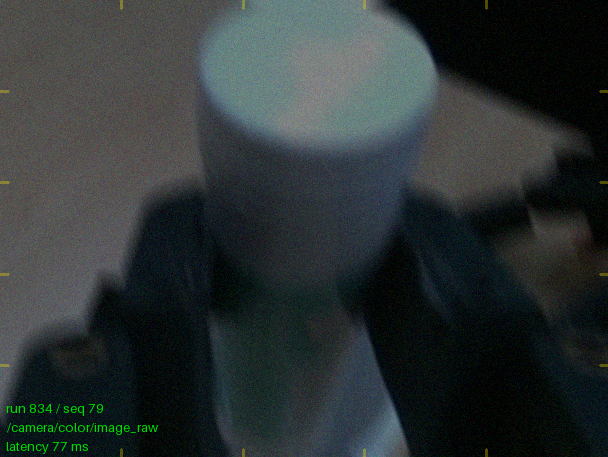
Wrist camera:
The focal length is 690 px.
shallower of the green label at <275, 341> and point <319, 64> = point <319, 64>
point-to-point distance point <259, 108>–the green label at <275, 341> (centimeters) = 4.0
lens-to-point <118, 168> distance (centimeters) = 35.6
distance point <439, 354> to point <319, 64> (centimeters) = 3.6
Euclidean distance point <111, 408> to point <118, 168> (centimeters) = 30.9
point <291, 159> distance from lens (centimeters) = 7.4
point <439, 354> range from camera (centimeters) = 8.0
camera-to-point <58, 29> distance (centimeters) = 43.4
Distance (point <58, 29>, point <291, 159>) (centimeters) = 41.3
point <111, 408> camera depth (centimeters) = 6.1
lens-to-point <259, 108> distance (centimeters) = 7.5
